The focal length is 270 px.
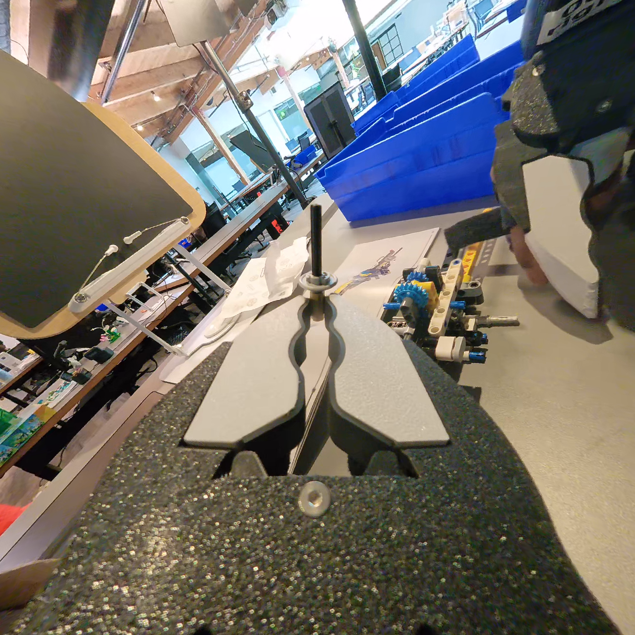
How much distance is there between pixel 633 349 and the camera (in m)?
0.135

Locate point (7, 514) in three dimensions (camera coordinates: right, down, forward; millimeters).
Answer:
(-2390, 1516, 2054)

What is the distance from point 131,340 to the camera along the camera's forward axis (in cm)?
138.8

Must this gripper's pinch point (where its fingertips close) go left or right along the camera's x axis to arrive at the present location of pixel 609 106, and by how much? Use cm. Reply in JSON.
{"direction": "right", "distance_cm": 14.7}

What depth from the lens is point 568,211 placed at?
14.2cm

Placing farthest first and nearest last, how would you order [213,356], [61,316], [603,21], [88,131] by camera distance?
[88,131]
[61,316]
[603,21]
[213,356]

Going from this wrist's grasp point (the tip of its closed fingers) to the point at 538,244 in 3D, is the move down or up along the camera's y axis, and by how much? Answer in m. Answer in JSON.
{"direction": "up", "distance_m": 0.031}

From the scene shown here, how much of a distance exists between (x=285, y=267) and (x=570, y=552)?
41.2 centimetres

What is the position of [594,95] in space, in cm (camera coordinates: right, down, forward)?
(14.2, -11.4, 13.7)

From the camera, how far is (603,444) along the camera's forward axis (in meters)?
0.117

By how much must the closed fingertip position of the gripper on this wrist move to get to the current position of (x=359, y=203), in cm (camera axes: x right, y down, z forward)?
(7.1, -18.2, 30.4)

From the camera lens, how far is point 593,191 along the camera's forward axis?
0.167 m

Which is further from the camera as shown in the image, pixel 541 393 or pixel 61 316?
pixel 61 316

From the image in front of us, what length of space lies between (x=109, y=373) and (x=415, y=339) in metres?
1.730

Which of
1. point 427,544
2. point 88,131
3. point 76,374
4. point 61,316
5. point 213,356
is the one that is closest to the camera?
point 427,544

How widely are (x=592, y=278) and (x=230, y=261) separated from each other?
192.7 centimetres

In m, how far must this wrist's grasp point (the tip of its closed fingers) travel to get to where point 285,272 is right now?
0.309

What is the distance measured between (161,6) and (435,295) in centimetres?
84.1

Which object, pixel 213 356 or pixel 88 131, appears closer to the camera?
pixel 213 356

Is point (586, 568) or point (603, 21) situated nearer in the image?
point (586, 568)

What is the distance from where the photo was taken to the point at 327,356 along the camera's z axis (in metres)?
0.199

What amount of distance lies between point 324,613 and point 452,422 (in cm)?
4.7

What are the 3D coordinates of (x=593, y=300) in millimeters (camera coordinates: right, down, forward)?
(143, -9, 138)

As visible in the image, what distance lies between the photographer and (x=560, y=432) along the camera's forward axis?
127mm

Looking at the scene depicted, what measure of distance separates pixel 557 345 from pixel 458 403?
0.434 ft

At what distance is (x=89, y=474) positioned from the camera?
337 mm

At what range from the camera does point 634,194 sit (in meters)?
0.190
